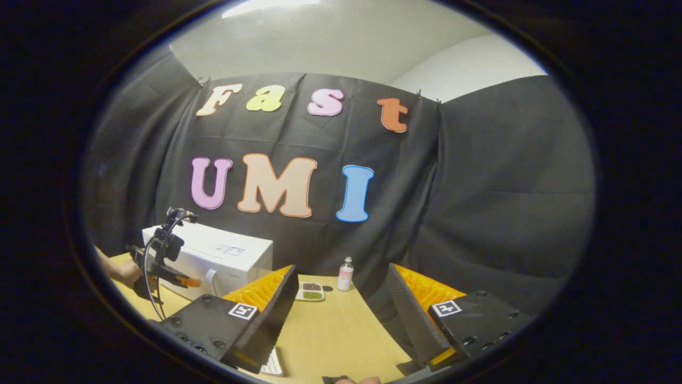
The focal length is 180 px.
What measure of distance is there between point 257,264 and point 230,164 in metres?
0.62

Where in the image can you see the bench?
(331, 336)

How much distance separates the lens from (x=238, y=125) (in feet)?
2.45

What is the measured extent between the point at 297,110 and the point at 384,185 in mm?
675

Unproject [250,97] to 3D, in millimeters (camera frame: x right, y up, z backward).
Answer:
(-553, 674, -754)

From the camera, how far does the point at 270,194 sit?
778mm

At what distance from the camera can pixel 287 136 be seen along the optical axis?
80.3cm

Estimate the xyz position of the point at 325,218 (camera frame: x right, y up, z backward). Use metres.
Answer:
(-0.078, -0.127, -0.824)

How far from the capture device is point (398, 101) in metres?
0.87

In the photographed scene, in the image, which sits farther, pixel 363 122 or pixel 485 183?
pixel 363 122

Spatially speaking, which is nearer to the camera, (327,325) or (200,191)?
(327,325)

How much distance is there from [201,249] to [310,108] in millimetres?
903

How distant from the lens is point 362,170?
84.3 centimetres

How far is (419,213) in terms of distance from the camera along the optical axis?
85.9 cm

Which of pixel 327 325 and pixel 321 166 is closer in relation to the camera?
pixel 327 325

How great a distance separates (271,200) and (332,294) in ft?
1.89

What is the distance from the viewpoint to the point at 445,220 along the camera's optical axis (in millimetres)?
721

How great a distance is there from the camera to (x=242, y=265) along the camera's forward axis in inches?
13.53
